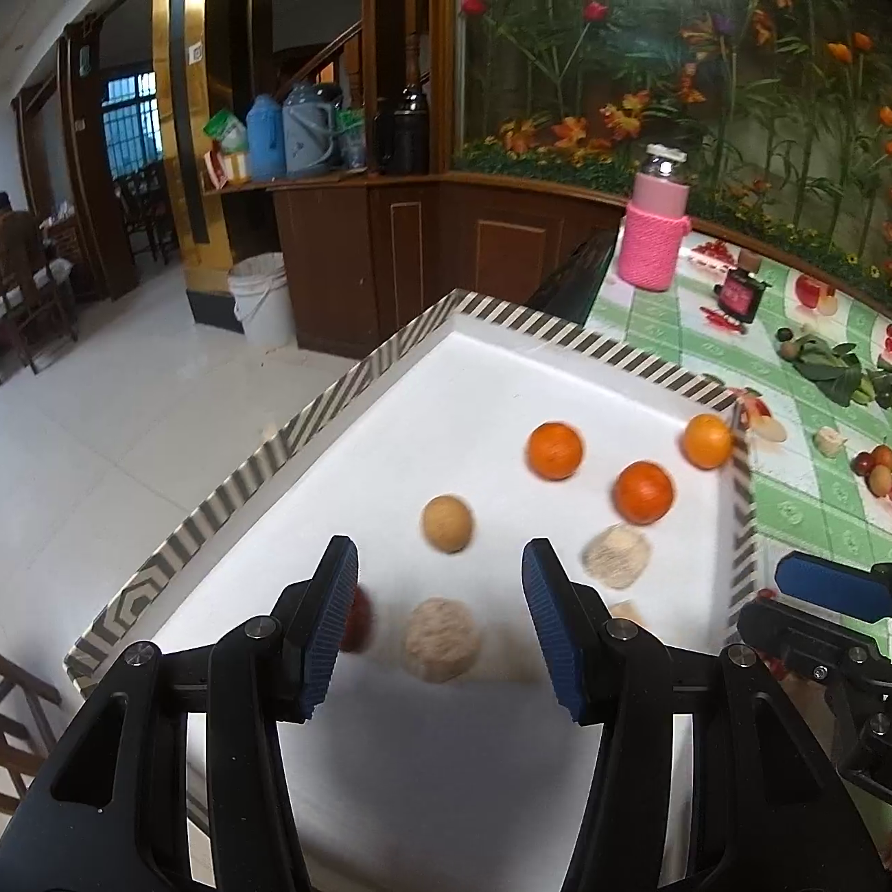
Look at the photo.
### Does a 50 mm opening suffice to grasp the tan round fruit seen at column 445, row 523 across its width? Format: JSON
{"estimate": true}

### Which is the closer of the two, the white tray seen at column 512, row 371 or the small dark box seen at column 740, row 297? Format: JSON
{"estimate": "white tray"}

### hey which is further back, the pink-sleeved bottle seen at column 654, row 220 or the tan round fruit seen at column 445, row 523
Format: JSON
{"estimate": "pink-sleeved bottle"}

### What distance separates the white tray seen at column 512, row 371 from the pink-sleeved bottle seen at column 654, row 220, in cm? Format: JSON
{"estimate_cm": 30.9}

